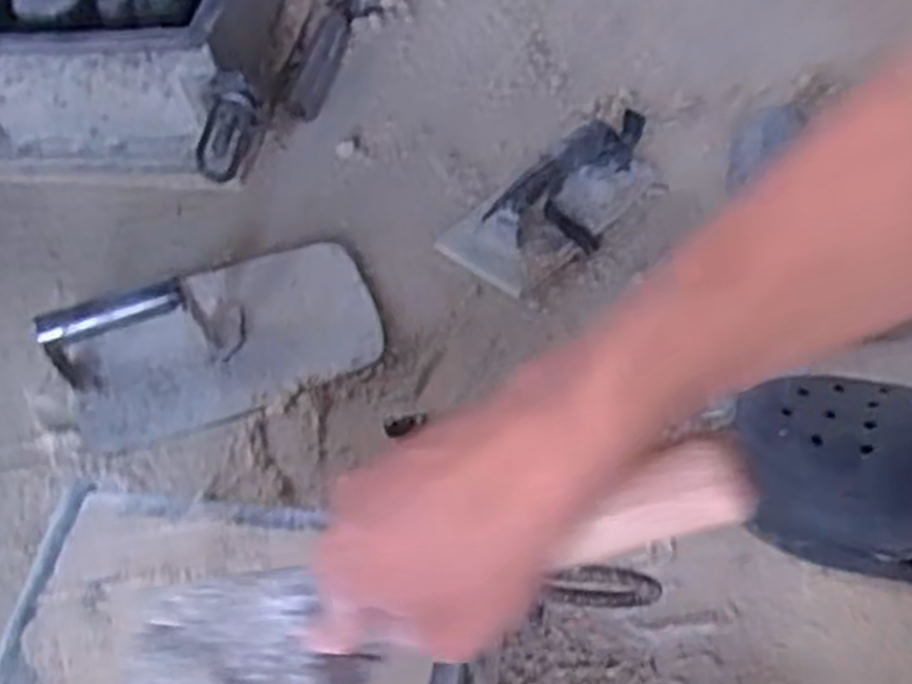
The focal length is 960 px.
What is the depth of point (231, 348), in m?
0.66
